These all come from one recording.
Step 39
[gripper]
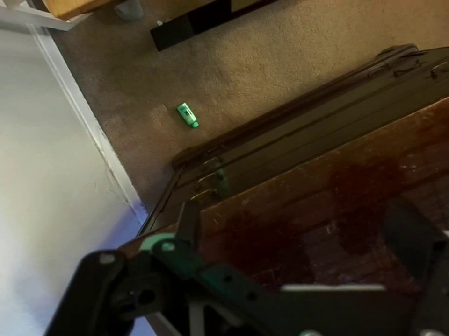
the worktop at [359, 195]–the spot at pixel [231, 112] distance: 0.790 meters
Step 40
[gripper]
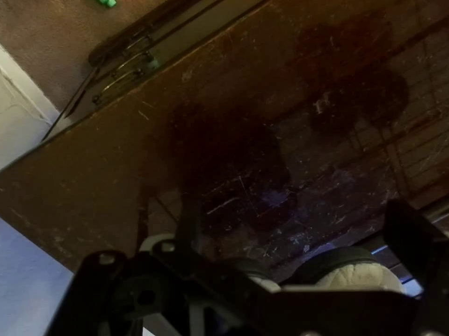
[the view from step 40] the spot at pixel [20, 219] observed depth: 0.380 meters
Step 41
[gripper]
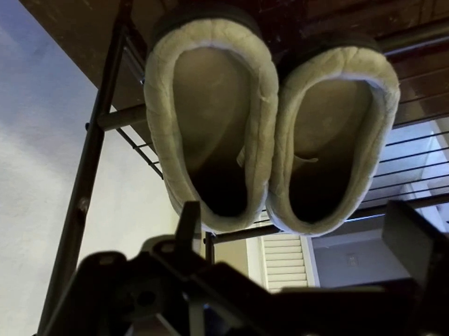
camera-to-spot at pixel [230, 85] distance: 0.230 meters
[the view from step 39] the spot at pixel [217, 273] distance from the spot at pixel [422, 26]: 1.369 meters
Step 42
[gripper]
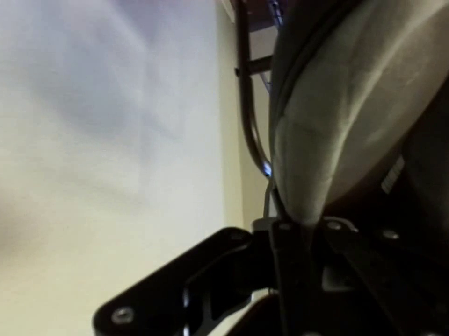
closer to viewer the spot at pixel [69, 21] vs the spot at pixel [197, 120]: The spot at pixel [69, 21]
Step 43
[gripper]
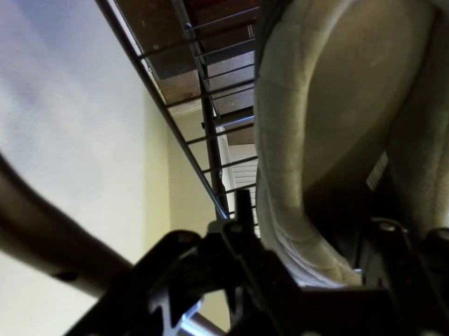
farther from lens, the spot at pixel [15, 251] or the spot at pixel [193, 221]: The spot at pixel [193, 221]
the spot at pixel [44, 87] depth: 0.667 meters
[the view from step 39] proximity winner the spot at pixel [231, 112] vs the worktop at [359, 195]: The worktop at [359, 195]
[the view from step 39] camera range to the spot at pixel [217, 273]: 0.094 meters
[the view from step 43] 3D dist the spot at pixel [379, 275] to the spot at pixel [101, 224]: 0.722 meters
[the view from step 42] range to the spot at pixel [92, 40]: 0.648 meters
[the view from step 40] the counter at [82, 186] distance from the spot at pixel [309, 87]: 0.262 meters
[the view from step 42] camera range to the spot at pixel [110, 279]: 0.592 meters
